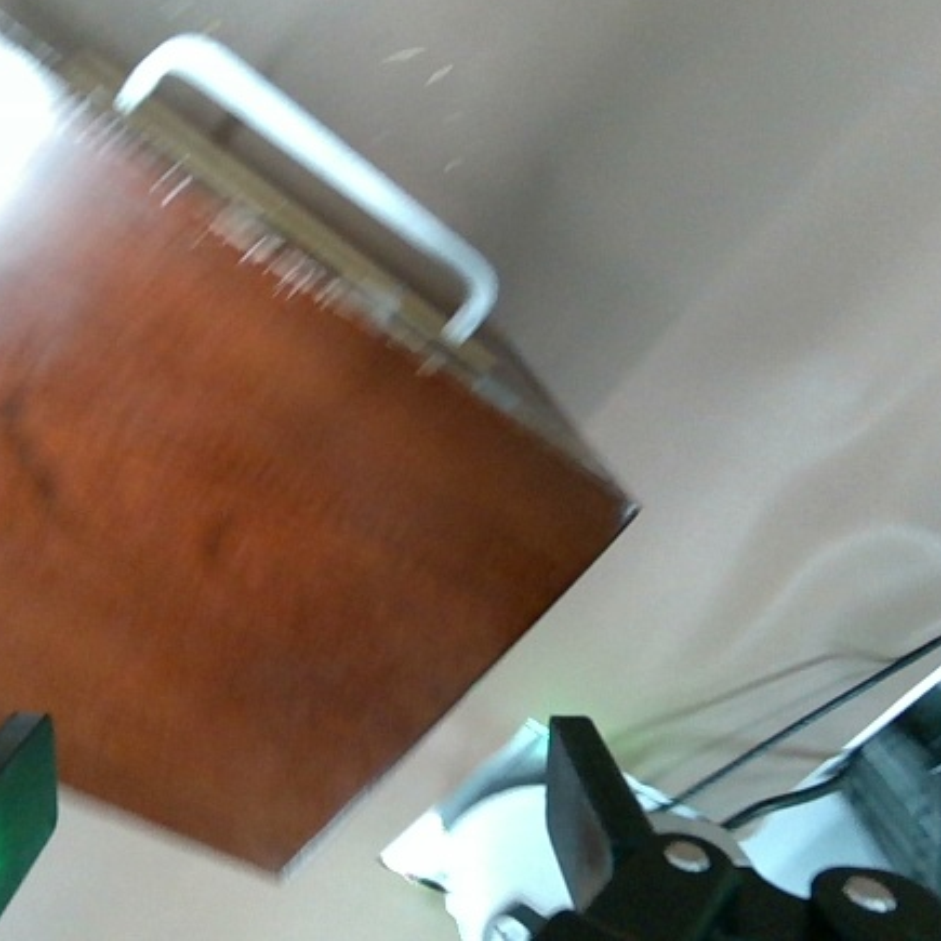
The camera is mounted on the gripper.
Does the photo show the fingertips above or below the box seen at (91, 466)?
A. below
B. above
A.
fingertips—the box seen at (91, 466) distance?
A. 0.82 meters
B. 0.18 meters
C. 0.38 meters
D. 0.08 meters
B.
